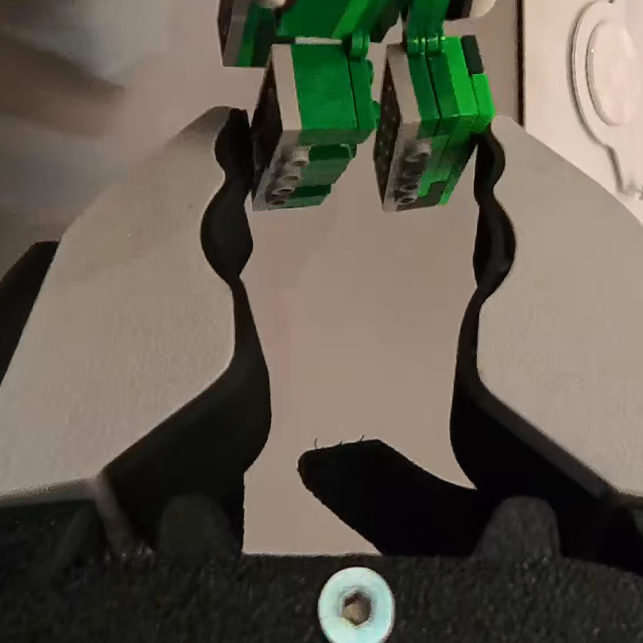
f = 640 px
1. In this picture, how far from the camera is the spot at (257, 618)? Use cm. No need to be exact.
~6 centimetres.
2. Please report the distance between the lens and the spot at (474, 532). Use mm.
~123 millimetres.
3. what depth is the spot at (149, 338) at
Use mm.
~81 millimetres.
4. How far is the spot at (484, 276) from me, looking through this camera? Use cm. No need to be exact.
~10 centimetres.
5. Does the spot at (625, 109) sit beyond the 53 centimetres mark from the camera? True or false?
False.
